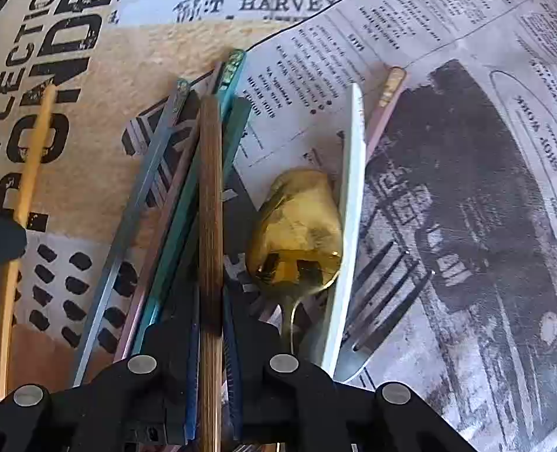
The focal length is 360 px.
For the log: distance between the spot at pixel (391, 170) and the spot at pixel (471, 203)?
A. 61 millimeters
B. 36 millimeters
Answer: B.
For the log: distance between the spot at pixel (339, 403) and the spot at pixel (46, 288)?
A. 39 millimeters
B. 238 millimeters
C. 130 millimeters
D. 71 millimeters
Answer: C.
For the log: distance between the spot at pixel (244, 195) and the spot at pixel (182, 329)?
A. 31 millimeters
B. 62 millimeters
Answer: B.
Tell me the distance between the camera and the spot at pixel (339, 403).
A. 70 millimeters
B. 139 millimeters
Answer: A.
The spot at pixel (46, 288) — depth?
A. 133 millimeters
B. 245 millimeters
Answer: A.
How far into the scene is the spot at pixel (471, 203), counting from the camera?
A. 129 millimeters
B. 861 millimeters
C. 457 millimeters
D. 243 millimeters
Answer: A.
